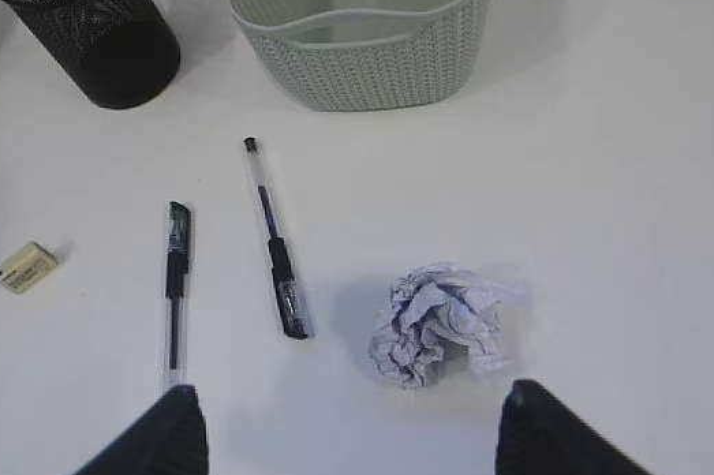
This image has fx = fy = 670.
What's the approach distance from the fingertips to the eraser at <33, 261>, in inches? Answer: The eraser at <33, 261> is 11.7in ahead.
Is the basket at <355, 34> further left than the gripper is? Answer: no
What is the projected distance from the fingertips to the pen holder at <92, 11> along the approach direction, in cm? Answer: 35.2cm or so.
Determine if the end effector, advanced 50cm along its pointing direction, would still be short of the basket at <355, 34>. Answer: no
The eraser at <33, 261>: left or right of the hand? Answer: Left.
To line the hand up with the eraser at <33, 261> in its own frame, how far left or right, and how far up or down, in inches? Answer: The in-plane displacement from the gripper axis to the eraser at <33, 261> amounts to 7.6in to the left and 4.1in down.
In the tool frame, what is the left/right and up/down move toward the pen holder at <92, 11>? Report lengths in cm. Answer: Move the gripper 15.2cm to the left and 4.1cm up.
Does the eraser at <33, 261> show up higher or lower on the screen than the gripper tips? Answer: In the shot, the eraser at <33, 261> appears higher than the gripper tips.
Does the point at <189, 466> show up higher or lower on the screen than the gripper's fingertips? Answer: In the photo, the point at <189, 466> appears lower than the gripper's fingertips.
